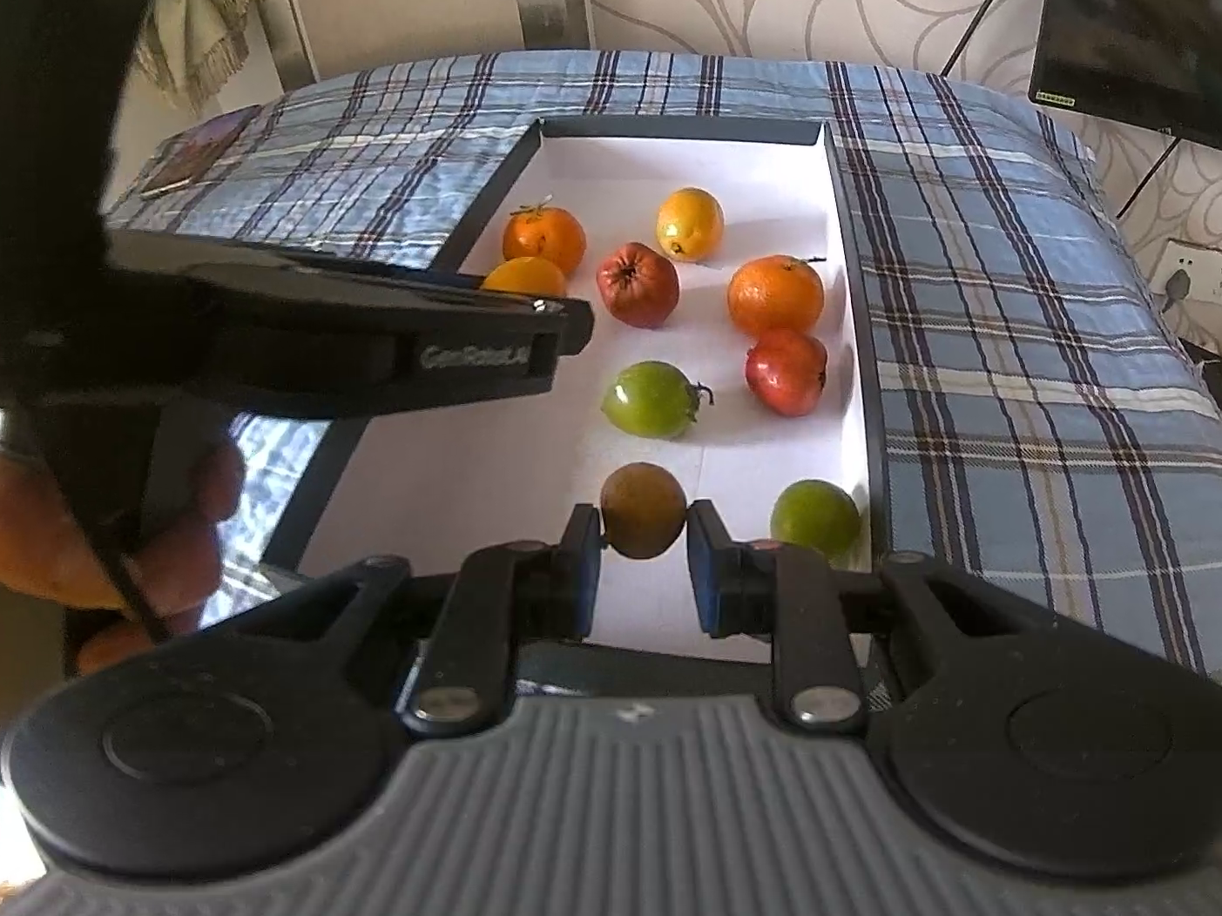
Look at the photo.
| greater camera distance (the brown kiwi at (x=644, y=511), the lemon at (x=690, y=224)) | The lemon. |
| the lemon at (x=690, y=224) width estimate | 3.1 cm. |
